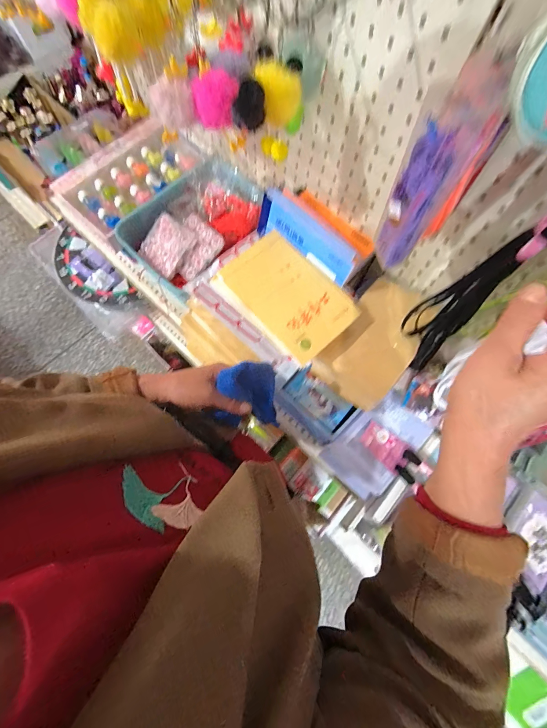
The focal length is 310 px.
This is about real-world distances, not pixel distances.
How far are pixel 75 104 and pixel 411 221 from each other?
84.4 cm

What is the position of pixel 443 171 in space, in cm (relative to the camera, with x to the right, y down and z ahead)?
(13.3, -15.1, 24.5)

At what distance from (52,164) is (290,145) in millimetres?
476

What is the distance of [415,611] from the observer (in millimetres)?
233

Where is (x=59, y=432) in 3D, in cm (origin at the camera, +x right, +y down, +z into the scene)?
(-13.5, 4.4, 19.8)

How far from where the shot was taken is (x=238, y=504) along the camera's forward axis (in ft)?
0.66

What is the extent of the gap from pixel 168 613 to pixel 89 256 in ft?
2.99

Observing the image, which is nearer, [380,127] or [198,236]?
[380,127]

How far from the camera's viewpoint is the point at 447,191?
0.27 m

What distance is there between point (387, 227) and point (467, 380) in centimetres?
16.7

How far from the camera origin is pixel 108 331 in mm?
845

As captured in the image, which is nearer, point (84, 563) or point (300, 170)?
point (84, 563)

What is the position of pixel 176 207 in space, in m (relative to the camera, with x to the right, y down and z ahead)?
(-0.186, -0.300, 0.598)

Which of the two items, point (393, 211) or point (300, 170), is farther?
point (300, 170)

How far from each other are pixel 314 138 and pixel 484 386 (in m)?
0.44

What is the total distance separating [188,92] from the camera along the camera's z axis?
1.166 feet

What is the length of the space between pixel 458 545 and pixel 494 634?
0.211 feet

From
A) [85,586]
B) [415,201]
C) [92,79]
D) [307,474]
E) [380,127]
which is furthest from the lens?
[92,79]

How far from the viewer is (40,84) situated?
72.0 centimetres

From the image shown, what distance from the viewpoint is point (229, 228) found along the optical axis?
22.71 inches

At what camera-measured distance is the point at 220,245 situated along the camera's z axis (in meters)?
0.55

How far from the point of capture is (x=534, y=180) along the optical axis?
317 mm

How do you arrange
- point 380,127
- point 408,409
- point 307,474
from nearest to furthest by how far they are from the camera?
point 380,127, point 408,409, point 307,474
